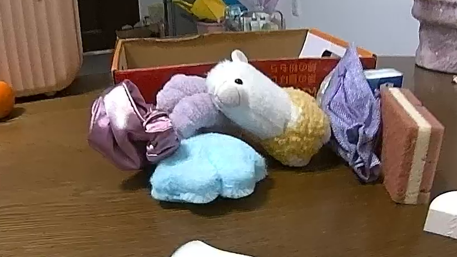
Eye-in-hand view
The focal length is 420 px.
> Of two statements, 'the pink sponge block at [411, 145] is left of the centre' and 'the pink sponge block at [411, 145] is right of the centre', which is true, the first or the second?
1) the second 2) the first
1)
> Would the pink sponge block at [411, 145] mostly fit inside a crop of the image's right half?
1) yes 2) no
1)
